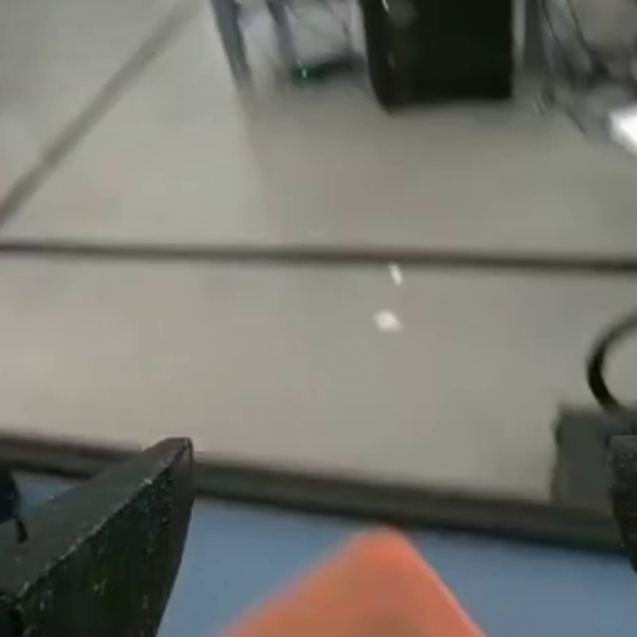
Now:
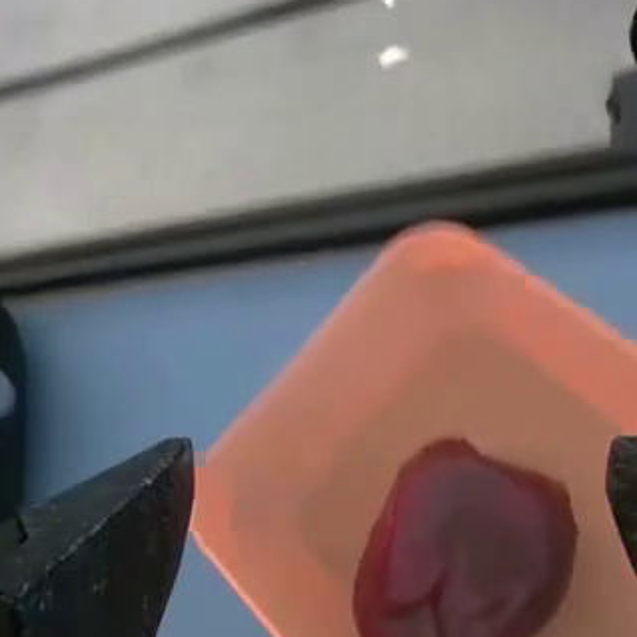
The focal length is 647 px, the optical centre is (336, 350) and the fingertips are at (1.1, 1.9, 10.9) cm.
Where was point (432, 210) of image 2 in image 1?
[383, 507]
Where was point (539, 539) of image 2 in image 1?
out of view
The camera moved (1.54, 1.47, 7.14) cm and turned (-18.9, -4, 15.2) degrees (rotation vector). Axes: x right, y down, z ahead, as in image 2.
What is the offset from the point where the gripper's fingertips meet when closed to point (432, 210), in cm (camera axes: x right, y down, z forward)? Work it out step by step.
Same point in image 1: (383, 507)
Lens distortion: small
Without the rotation = (383, 507) rotated by (18.9, 4, -15.2) degrees = (438, 270)
Disparity in y = 270 - 210 = 60 px
Pixels from centre = 270 - 350 = -80 px
Depth = (focal length * move down - pixels from centre * move ahead) / disparity = (647 * 1.47 - (-80) * 7.14) / 60 = (951.09 - (-571.2)) / 60 = 1522.29 / 60 = 25.4 cm
Right of the camera = (x - centre x) * depth / focal length = (432 - 336) * 25.4 / 647 = 3.8 cm
Down from the camera = (y - centre y) * depth / focal length = (210 - 350) * 25.4 / 647 = -5.5 cm
Offset = (right, down, depth) - fingertips = (3.8, -5.5, 25.4) - (1.1, 1.9, 10.9) = (2.7, -7.4, 14.5) cm
Between the fingers? no
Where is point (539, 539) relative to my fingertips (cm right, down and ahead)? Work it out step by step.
Same point in image 1: out of view, so can't triangulate
Depth ≈ 18.8 cm
Right of the camera = (x - centre x) * depth / focal length = (539 - 336) * 18.8 / 647 = 5.9 cm
Down from the camera = (y - centre y) * depth / focal length = (539 - 350) * 18.8 / 647 = 5.5 cm
Offset = (right, down, depth) - fingertips = (5.9, 5.5, 18.8) - (1.1, 1.9, 10.9) = (4.8, 3.6, 7.9) cm
Between the fingers? no
